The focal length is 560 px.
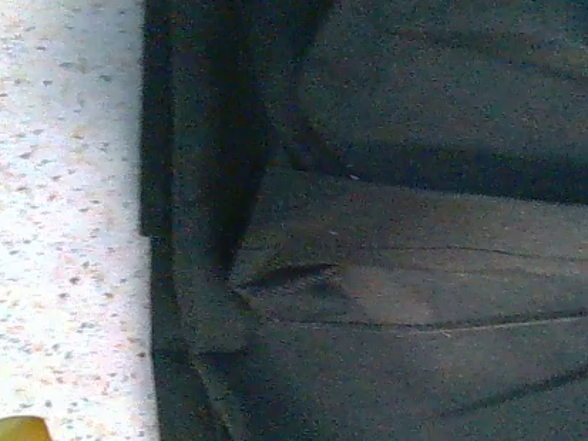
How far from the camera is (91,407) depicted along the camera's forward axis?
208mm

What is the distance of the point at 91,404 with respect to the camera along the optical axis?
208mm

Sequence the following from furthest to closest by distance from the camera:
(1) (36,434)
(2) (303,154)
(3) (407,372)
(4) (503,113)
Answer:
(3) (407,372) > (4) (503,113) > (2) (303,154) > (1) (36,434)

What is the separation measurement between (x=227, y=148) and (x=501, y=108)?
0.289 feet

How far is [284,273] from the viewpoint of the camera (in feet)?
0.544

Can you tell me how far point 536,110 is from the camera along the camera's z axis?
0.590 ft

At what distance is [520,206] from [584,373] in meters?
0.105

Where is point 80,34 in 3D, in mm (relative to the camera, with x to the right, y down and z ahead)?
(-82, -71, 218)

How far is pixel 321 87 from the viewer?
0.514ft

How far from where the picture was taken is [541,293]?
20.7 centimetres

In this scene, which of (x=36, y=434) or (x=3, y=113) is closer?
(x=36, y=434)

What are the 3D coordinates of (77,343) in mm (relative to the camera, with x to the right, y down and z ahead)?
(-81, 46, 208)

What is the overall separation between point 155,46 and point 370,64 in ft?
0.263

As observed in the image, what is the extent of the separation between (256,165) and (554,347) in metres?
0.141

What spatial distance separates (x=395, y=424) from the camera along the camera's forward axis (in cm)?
19.6

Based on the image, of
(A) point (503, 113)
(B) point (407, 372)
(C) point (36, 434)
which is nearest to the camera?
(C) point (36, 434)

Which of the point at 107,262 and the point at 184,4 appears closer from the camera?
the point at 184,4

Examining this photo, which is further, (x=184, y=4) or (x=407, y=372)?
(x=407, y=372)

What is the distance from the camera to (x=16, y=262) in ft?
0.669

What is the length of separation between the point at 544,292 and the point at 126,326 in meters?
0.161

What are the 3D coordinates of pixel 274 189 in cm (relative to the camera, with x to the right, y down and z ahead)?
(-0.5, -0.8, 15.3)

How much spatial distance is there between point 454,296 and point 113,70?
15.6 centimetres

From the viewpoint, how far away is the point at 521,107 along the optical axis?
178mm
